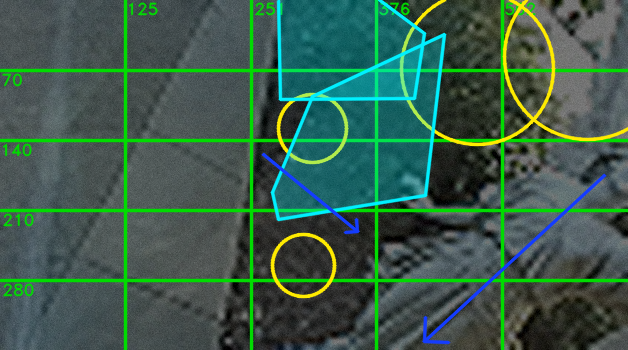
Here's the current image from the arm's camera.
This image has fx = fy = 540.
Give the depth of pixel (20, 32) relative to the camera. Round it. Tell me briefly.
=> Roughly 1.8 metres from the viewpoint.
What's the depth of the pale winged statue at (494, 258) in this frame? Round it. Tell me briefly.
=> Depth: 1.0 metres.
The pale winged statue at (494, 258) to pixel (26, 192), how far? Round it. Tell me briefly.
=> approx 1.2 metres
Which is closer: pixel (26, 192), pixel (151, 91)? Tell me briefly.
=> Pixel (26, 192), by the look of it.
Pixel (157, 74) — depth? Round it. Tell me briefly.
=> About 2.1 metres from the camera.
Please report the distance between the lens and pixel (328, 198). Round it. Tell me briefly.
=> Estimated at 2.3 metres.
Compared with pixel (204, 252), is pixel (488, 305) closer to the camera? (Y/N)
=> Y
